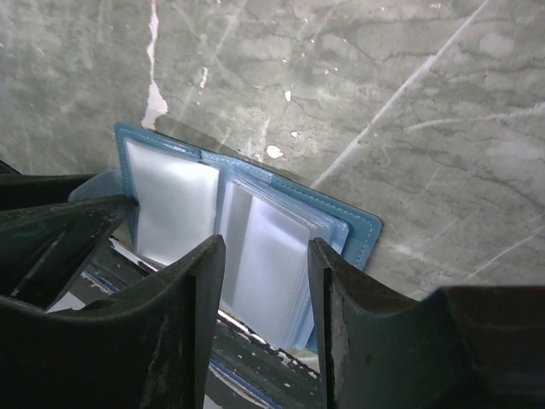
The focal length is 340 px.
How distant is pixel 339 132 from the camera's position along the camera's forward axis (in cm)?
14.8

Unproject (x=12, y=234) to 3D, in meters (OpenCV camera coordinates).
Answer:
(-0.138, 0.017, 0.171)

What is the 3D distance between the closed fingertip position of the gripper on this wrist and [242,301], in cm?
8.1

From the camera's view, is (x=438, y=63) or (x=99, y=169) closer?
(x=438, y=63)

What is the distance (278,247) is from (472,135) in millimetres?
103

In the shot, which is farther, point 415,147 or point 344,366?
point 415,147

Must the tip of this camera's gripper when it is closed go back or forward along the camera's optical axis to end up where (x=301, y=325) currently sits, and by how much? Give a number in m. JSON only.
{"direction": "forward", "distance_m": 0.044}

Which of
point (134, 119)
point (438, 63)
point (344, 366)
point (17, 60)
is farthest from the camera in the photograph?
point (17, 60)

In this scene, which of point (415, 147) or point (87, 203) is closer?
point (415, 147)

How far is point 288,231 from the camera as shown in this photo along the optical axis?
0.560ft

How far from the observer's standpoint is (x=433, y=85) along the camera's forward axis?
12.3 cm

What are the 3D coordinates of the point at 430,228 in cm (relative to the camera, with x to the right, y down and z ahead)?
(6.6, 1.2, 14.6)

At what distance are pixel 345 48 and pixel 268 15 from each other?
37 millimetres

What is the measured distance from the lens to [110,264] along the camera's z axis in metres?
0.297

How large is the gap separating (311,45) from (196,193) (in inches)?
4.07

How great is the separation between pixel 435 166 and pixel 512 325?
114 millimetres

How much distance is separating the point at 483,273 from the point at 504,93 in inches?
2.94

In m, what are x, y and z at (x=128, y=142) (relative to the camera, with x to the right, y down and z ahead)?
(-0.091, -0.036, 0.201)

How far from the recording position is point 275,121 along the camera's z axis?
0.161m

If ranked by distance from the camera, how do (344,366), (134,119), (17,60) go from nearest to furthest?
(344,366) < (134,119) < (17,60)

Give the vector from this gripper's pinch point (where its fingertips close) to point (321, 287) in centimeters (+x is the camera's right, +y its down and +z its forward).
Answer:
(1.7, 1.0, -4.2)

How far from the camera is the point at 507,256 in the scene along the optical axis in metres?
0.135

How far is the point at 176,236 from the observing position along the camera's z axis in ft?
0.727

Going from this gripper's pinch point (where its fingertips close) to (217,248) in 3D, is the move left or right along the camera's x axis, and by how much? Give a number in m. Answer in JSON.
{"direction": "left", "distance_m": 0.022}

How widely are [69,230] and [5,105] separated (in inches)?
6.53

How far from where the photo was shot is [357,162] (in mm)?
150

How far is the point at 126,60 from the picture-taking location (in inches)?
7.50
